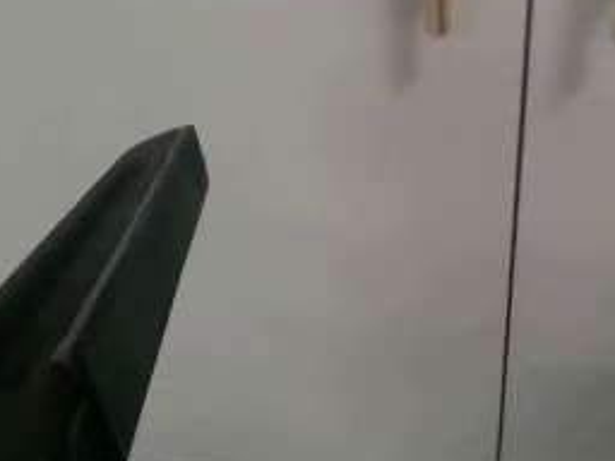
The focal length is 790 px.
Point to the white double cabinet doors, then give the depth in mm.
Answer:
(512, 222), 434 mm

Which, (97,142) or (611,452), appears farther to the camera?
(611,452)

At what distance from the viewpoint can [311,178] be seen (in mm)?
444

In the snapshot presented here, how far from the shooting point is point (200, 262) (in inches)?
20.30

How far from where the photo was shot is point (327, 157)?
1.410ft

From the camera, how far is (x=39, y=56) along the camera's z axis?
1.389ft

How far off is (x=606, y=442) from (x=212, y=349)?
303 mm

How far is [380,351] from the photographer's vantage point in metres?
0.549

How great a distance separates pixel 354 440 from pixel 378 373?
0.326ft

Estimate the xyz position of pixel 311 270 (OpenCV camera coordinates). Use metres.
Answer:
(0.004, 0.025, 0.501)

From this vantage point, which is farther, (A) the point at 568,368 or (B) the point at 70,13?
(A) the point at 568,368

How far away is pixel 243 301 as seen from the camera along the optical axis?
1.761 ft

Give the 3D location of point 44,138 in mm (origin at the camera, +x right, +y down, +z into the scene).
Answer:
(-145, -53, 466)

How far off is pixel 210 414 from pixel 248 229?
22.6 centimetres

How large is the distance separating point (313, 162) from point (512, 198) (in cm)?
11.2

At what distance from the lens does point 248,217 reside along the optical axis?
0.478m

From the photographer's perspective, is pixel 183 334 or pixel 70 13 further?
pixel 183 334

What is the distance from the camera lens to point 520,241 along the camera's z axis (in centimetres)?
44.4
